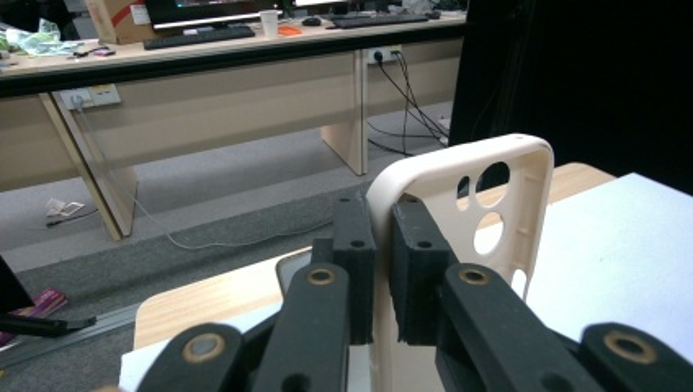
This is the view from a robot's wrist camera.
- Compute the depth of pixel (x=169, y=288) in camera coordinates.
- That's 4.5 ft.
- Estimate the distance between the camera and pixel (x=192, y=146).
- It's roughly 5.1 ft from the lens.
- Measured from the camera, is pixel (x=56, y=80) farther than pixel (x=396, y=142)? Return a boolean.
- False
